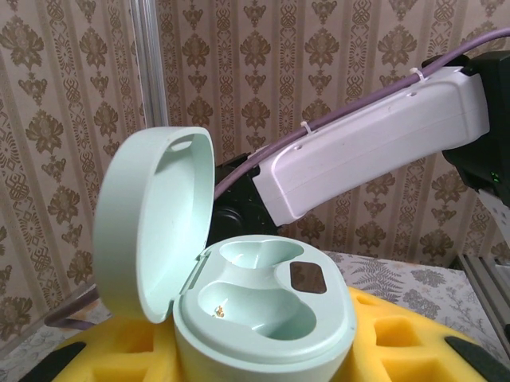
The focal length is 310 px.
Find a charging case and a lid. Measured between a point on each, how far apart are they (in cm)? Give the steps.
Charging case: at (259, 304), depth ≈ 7.0 cm
Lid: at (156, 195), depth ≈ 7.5 cm
Difference in the image plane ≈ 3.5 cm
Depth difference = 7.5 - 7.0 = 0.5 cm
Straight-line distance = √(difference in the image plane² + depth difference²) = √(3.5² + 0.5²) = 3.5 cm
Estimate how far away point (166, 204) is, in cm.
8.1
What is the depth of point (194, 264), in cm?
8.4
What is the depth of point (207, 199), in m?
0.099
